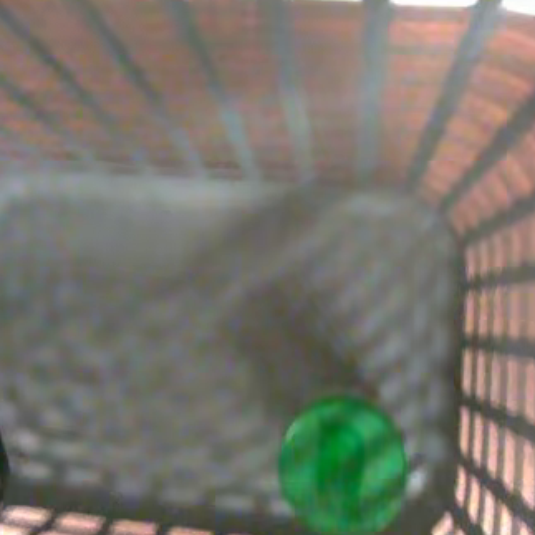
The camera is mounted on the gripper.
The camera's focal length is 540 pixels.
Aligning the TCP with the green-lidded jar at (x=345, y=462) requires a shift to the right.
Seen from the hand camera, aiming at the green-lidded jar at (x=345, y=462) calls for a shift down.
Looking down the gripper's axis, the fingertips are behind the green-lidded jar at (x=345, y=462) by 0.12 m.
